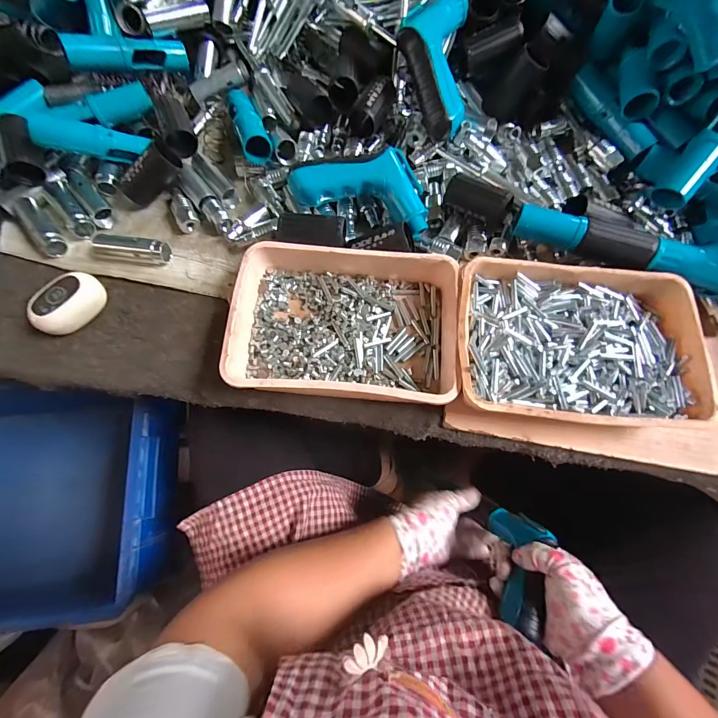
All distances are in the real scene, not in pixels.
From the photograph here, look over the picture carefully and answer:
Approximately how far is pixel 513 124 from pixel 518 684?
53.1 cm

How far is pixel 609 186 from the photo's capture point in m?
0.392

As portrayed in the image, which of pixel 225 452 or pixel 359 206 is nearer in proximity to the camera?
pixel 359 206

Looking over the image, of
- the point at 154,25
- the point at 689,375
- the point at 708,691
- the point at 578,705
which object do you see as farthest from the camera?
the point at 708,691

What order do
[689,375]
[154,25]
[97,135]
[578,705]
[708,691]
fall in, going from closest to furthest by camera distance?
[578,705] → [689,375] → [97,135] → [154,25] → [708,691]

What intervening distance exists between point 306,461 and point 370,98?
1.634ft

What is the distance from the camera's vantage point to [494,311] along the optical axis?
12.92 inches

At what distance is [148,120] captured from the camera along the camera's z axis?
1.433ft

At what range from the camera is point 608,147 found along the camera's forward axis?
0.395m

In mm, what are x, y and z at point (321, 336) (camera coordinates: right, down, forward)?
(-36, -21, 336)

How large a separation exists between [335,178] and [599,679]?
51.9 centimetres

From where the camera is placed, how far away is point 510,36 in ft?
1.297

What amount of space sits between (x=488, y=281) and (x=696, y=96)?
29.6 centimetres

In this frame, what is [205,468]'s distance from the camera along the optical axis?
457mm

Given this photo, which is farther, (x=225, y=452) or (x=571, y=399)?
(x=225, y=452)

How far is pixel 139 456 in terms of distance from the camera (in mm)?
463

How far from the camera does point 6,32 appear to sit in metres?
0.398

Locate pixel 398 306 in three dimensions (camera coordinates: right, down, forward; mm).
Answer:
(39, -52, 353)

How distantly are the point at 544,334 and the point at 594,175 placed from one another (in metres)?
0.230

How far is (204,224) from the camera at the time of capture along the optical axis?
1.277 feet

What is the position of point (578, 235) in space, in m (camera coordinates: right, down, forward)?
(0.203, -0.114, 0.329)

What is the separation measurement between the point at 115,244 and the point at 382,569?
17.23 inches
